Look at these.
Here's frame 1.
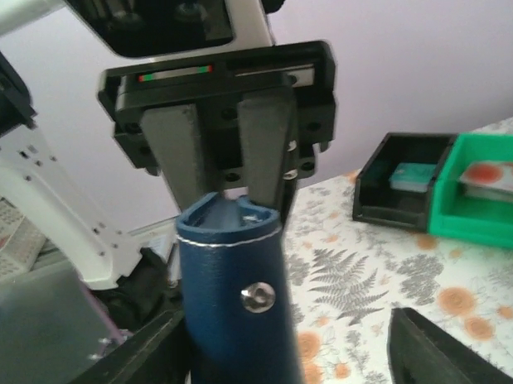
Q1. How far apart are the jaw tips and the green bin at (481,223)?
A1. around 439 millimeters

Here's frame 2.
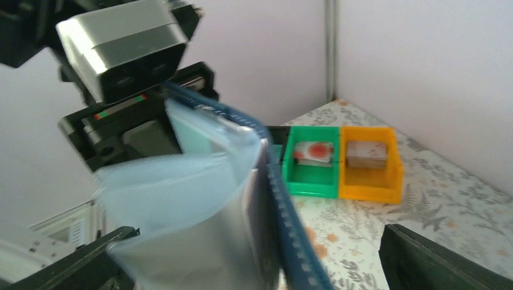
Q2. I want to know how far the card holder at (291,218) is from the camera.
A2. around 72 millimeters

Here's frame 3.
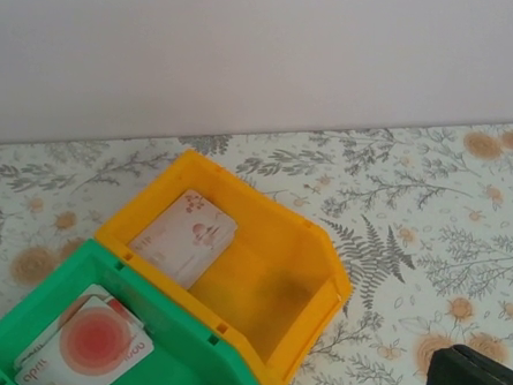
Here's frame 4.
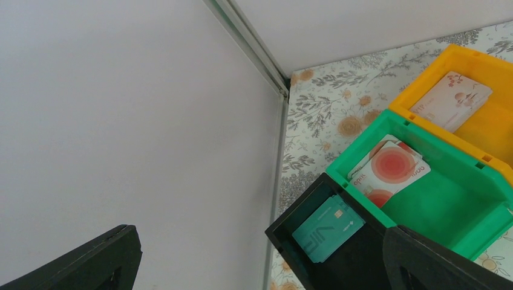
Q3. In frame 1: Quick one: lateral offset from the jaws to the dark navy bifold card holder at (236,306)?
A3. left: 12 millimeters

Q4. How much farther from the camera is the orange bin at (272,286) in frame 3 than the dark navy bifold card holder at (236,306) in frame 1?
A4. 373 millimeters

